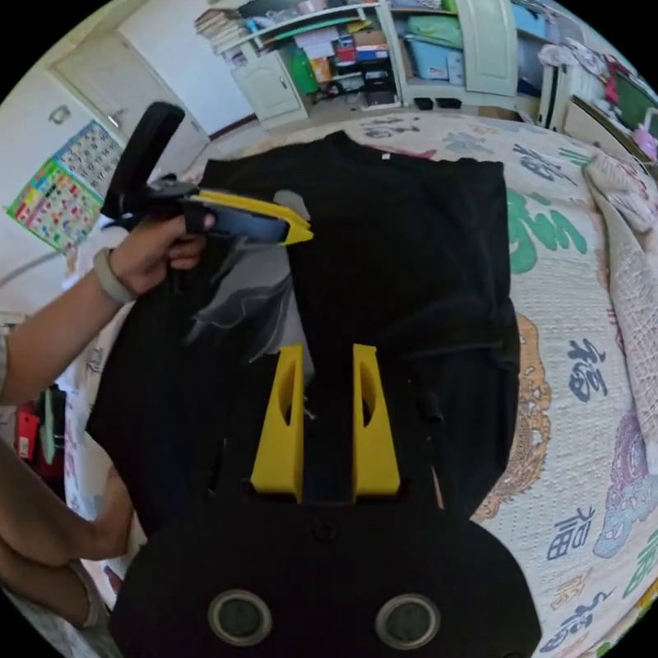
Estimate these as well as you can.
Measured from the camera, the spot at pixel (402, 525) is 0.040m away.
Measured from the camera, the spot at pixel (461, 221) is 0.210m away.
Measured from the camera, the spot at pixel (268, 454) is 0.063m away.
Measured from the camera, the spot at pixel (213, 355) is 0.230m away.
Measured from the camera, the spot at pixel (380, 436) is 0.069m away.
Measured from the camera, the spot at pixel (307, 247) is 0.248m away.
